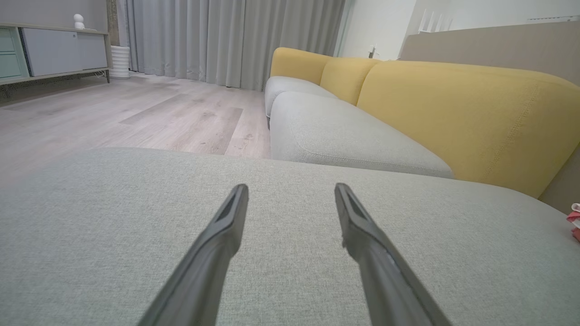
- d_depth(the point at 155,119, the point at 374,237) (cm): 149.4
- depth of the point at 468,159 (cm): 72.0
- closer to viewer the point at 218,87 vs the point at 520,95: point at 520,95
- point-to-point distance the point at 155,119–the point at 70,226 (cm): 161.0
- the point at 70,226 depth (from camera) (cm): 20.9
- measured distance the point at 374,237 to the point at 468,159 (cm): 86.2
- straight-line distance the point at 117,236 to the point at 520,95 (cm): 96.3
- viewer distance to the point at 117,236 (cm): 20.6
